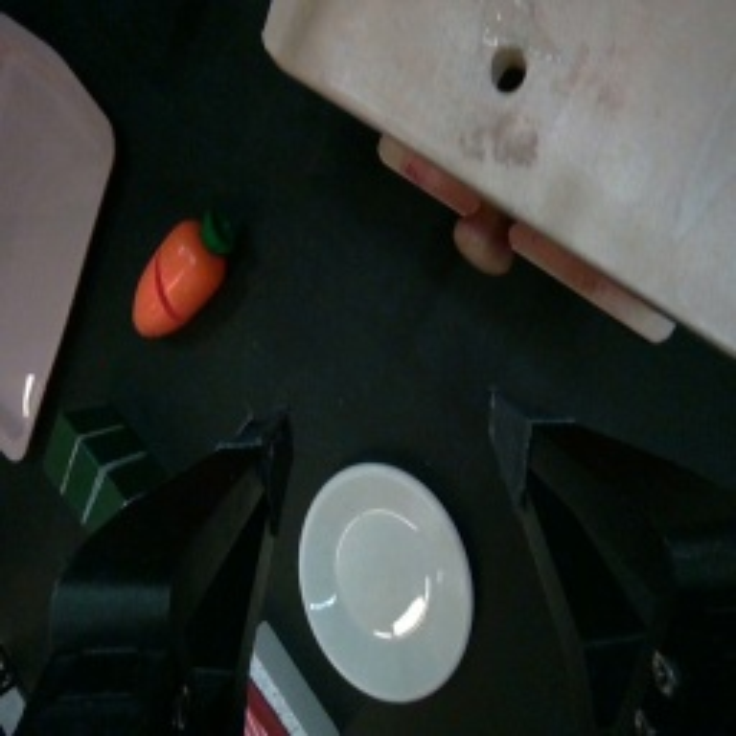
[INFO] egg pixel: Egg not visible
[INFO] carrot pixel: (x=182, y=274)
